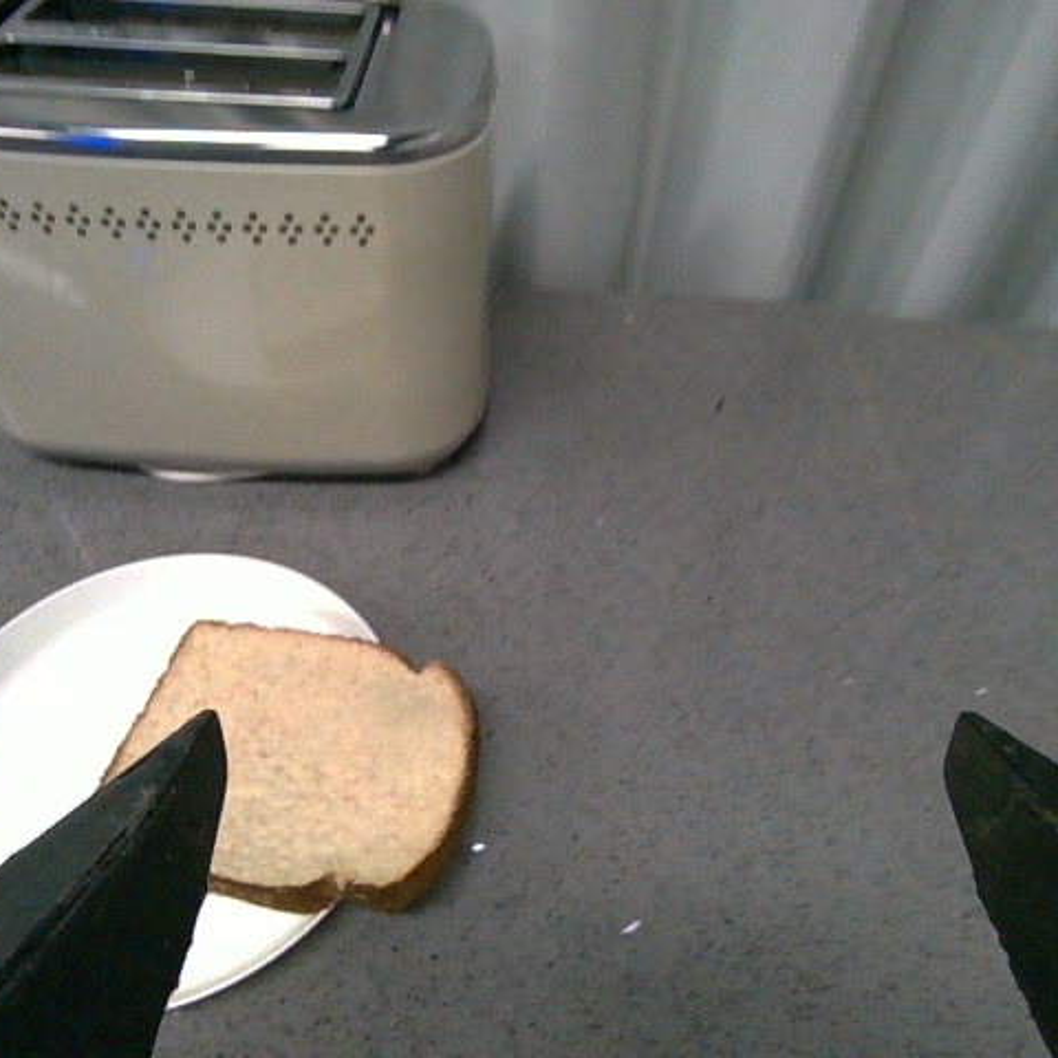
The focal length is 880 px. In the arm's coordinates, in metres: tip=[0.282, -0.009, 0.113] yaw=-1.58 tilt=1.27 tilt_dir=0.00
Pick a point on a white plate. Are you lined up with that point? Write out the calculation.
White plate: at (14, 730)
Going straight down, the gripper lands: below the image
Offset right in the image ≈ -0.202 m
Offset up in the image ≈ 0.128 m
Image right, in the arm's axes = (cos(yaw), sin(yaw)) = (cos(-1.58), sin(-1.58)) = (-0.009, -1.000)
Image up, in the arm's axes = (-sin(yaw), cos(yaw)) = (1.000, -0.009)
Move = offset right × image right + offset up × image up = -0.202 × (-0.009, -1.000) + 0.128 × (1.000, -0.009) = (0.130, 0.201) m
Goal = tip + move = (0.282, -0.009) + (0.130, 0.201) = (0.412, 0.192) m
Distance to move = √(0.130² + 0.201²) = 0.239 m
Lined up (within 0.02 m)? 0.239 ≥ 0.02, so no
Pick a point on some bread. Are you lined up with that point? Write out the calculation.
Bread: at (309, 761)
Going straight down, the gripper lands: below the image
Offset right in the image ≈ -0.077 m
Offset up in the image ≈ 0.105 m
Image right, in the arm's axes = (cos(yaw), sin(yaw)) = (cos(-1.58), sin(-1.58)) = (-0.009, -1.000)
Image up, in the arm's axes = (-sin(yaw), cos(yaw)) = (1.000, -0.009)
Move = offset right × image right + offset up × image up = -0.077 × (-0.009, -1.000) + 0.105 × (1.000, -0.009) = (0.106, 0.076) m
Goal = tip + move = (0.282, -0.009) + (0.106, 0.076) = (0.388, 0.067) m
Distance to move = √(0.106² + 0.076²) = 0.130 m
Lined up (within 0.02 m)? 0.130 ≥ 0.02, so no
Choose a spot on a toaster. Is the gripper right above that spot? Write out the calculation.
Toaster: at (190, 309)
Going straight down, the gripper lands: below the image
Offset right in the image ≈ -0.136 m
Offset up in the image ≈ 0.262 m
Image right, in the arm's axes = (cos(yaw), sin(yaw)) = (cos(-1.58), sin(-1.58)) = (-0.009, -1.000)
Image up, in the arm's axes = (-sin(yaw), cos(yaw)) = (1.000, -0.009)
Move = offset right × image right + offset up × image up = -0.136 × (-0.009, -1.000) + 0.262 × (1.000, -0.009) = (0.263, 0.134) m
Goal = tip + move = (0.282, -0.009) + (0.263, 0.134) = (0.545, 0.125) m
Distance to move = √(0.263² + 0.134²) = 0.295 m
Lined up (within 0.02 m)? 0.295 ≥ 0.02, so no
